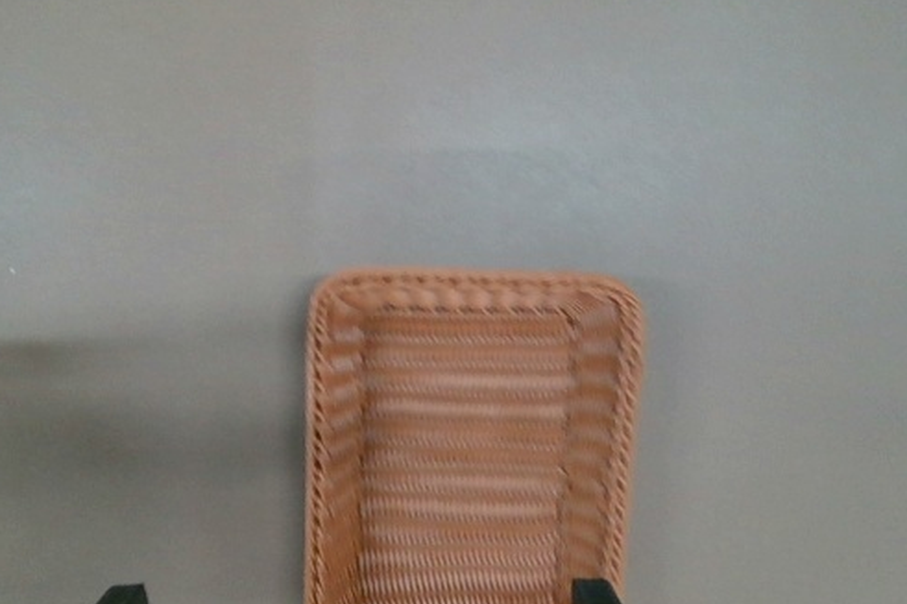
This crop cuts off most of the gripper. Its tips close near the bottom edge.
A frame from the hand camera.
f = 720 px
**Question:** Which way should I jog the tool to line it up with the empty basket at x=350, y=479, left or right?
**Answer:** Hmm, left.

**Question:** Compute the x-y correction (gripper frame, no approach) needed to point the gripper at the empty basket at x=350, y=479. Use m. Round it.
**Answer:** The gripper should go 0.03 metres left and 0.11 metres down.

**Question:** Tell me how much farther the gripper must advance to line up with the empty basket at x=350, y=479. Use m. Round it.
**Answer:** Roughly 0.41 metres ahead of the tips.

